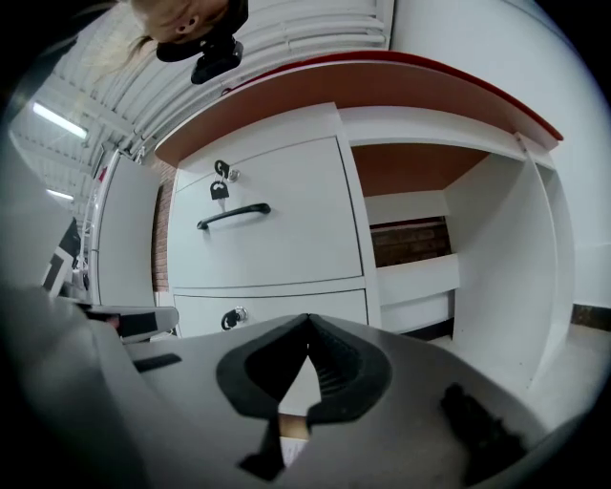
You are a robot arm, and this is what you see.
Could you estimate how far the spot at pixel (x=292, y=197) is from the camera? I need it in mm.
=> Approximately 160 millimeters.
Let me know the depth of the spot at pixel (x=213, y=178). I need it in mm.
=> Approximately 189 millimeters.
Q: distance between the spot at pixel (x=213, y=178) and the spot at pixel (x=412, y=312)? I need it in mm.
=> Approximately 854 millimeters.
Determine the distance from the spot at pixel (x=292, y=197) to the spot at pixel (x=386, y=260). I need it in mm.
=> Approximately 655 millimeters.
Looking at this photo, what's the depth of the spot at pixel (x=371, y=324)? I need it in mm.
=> Approximately 132 millimeters.
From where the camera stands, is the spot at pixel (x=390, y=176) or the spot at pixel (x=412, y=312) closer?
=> The spot at pixel (x=390, y=176).
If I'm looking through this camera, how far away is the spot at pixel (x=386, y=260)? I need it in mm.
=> Approximately 662 millimeters.
